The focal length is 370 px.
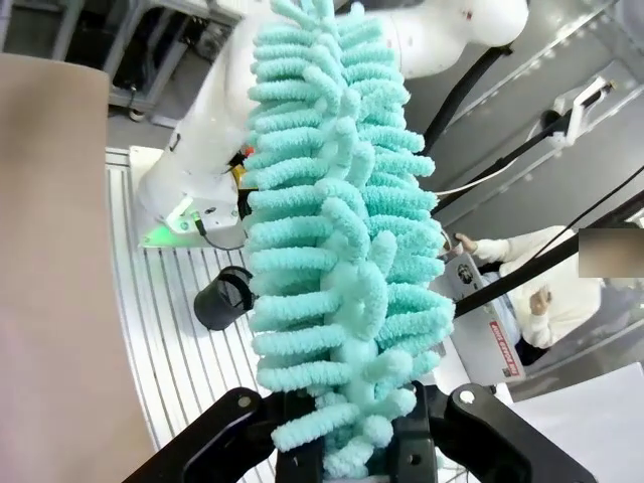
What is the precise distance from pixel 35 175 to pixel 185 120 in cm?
26.0

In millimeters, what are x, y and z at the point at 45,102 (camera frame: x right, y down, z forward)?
(-438, -230, 424)

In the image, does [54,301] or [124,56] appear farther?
[124,56]

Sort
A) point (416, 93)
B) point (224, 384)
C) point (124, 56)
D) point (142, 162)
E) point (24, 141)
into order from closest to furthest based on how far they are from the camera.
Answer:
point (24, 141) < point (224, 384) < point (142, 162) < point (124, 56) < point (416, 93)

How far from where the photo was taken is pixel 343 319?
0.108 meters

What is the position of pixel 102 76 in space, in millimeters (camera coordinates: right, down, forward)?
(-404, -312, 532)

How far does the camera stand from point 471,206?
2.420 metres

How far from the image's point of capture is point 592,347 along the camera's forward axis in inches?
71.06

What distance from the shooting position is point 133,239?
59.7cm

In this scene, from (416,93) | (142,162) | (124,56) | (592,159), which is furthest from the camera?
(416,93)

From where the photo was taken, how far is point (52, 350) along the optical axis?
0.305 m

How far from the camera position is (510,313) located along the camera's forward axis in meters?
1.368

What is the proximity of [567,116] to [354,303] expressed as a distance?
3.926ft

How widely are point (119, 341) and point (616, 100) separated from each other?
2.714 metres

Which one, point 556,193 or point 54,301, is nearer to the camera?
point 54,301

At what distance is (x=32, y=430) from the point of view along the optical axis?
0.245 metres

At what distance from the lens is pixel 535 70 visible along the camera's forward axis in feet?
6.559

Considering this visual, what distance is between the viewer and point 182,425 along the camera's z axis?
1.621ft

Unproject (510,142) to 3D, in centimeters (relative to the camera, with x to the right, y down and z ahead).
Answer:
(130.1, -72.1, 221.2)

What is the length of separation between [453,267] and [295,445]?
863mm

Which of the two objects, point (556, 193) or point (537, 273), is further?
point (556, 193)

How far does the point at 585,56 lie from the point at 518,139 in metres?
0.812

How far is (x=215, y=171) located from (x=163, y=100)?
1.577m
